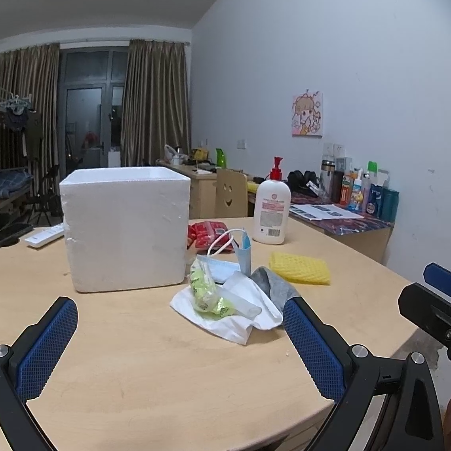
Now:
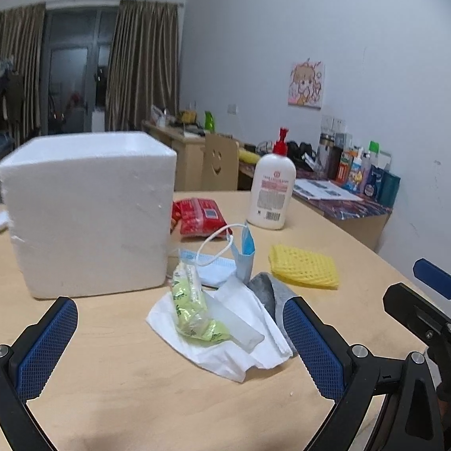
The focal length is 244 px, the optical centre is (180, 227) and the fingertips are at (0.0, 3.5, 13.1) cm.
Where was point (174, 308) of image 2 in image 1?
[192, 294]
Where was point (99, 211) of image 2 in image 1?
[136, 220]
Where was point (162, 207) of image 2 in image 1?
[181, 218]
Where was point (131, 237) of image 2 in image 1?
[159, 241]
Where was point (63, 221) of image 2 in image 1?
[109, 227]
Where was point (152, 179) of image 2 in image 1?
[174, 198]
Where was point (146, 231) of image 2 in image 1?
[170, 236]
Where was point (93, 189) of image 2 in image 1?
[133, 204]
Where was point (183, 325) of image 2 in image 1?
[198, 300]
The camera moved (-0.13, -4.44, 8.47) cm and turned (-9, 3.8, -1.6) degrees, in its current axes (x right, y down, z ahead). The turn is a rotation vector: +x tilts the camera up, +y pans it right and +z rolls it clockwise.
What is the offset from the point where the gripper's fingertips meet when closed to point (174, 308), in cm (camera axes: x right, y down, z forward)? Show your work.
In image 1: (192, 294)
Lens distortion: small
With the camera's turn undone = (192, 294) rotated by (9, -3.8, 1.6) degrees = (174, 254)
Disparity in y = 254 - 308 = -54 px
Pixels from centre = 254 - 227 = 27 px
Depth = (focal length * move down - pixels from centre * move ahead) / disparity = (244 * (-4.44) - 27 * 8.47) / (-54) = (-1083.36 - 228.69) / (-54) = -1312.05 / (-54) = 24.3 cm
Right of the camera: about -0.6 cm
Down from the camera: about 8.4 cm
From the fingertips = (right, down, depth) - fingertips = (-0.6, 8.4, 24.3) - (0.0, 3.5, 13.1) = (-0.6, 4.9, 11.2) cm
If I closed now, would that point be between the fingertips? no
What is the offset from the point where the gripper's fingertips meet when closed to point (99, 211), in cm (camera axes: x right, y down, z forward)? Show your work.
In image 1: (136, 220)
Lens distortion: small
With the camera's turn undone = (136, 220) rotated by (9, -3.8, 1.6) degrees = (119, 179)
Disparity in y = 179 - 211 = -32 px
Pixels from centre = 179 - 227 = -48 px
Depth = (focal length * move down - pixels from centre * move ahead) / disparity = (244 * (-4.44) - (-48) * 8.47) / (-32) = (-1083.36 - (-406.56)) / (-32) = -676.8 / (-32) = 21.1 cm
Right of the camera: about -7.2 cm
Down from the camera: about -1.4 cm
From the fingertips = (right, down, depth) - fingertips = (-7.2, -1.4, 21.1) - (0.0, 3.5, 13.1) = (-7.2, -4.9, 8.0) cm
If I closed now, would that point be between the fingertips? no
